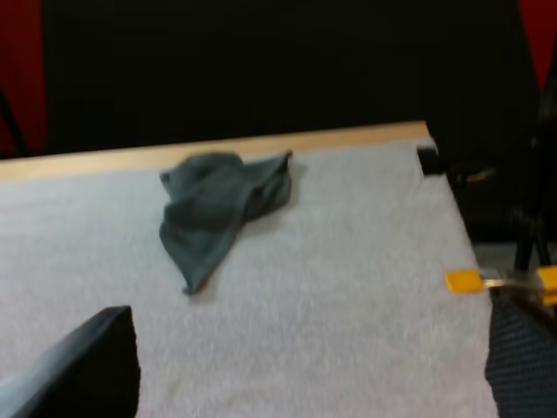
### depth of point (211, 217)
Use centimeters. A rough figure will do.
Looks like 64 centimeters.

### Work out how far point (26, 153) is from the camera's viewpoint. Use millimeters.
Roughly 1379 millimeters.

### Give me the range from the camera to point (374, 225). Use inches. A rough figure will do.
Around 26 inches.

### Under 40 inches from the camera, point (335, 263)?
Yes

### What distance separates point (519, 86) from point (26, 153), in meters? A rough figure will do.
My estimate is 1.19 meters.

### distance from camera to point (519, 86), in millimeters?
Its depth is about 1130 millimeters.

